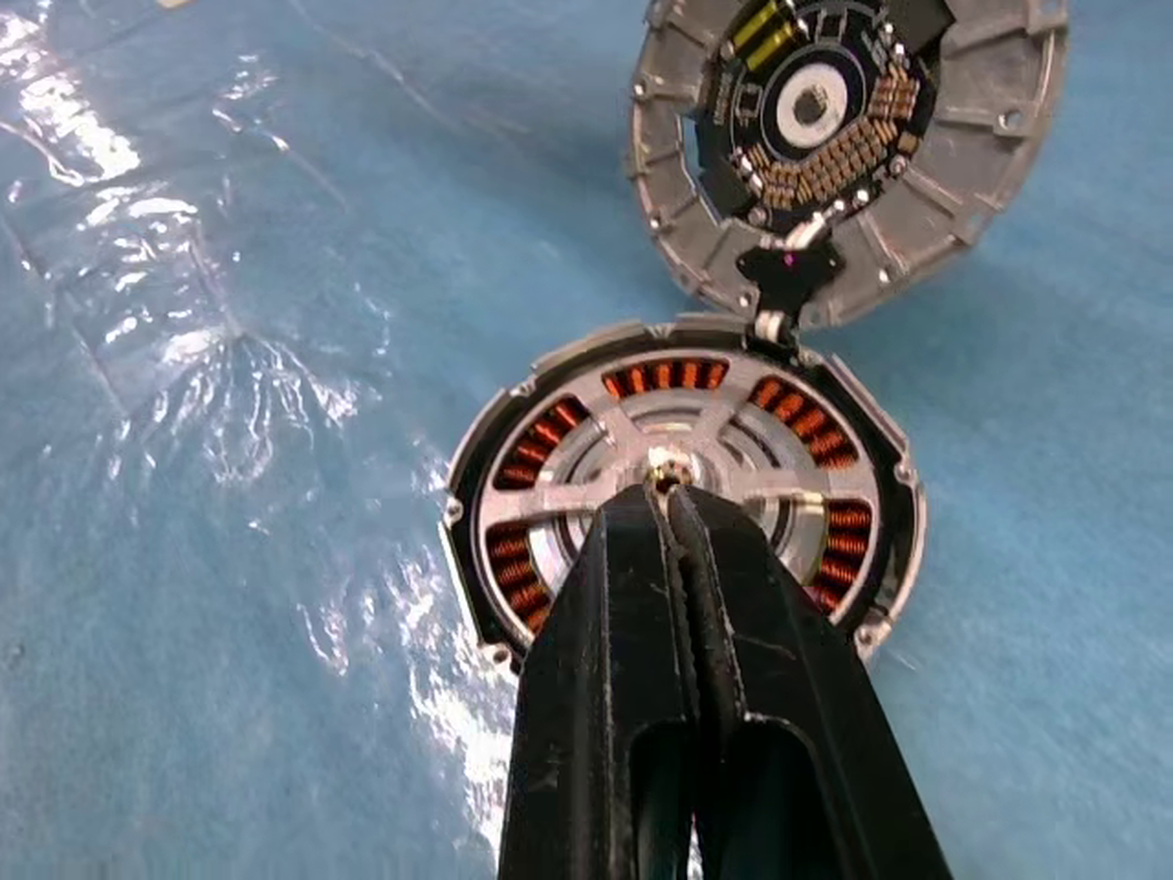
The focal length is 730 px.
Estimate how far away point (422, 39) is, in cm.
35.0
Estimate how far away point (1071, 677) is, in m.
0.137
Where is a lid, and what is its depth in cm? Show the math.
Location: (829, 147)
Endpoints: (629, 163), (1032, 163)
Apparent size = 1032 - 629 = 403 px
True size ~ 8.0 cm
Distance from the camera = focal length * true size / apparent size = 730 * 8.0 / 403 = 14.5 cm
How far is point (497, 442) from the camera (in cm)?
13.7
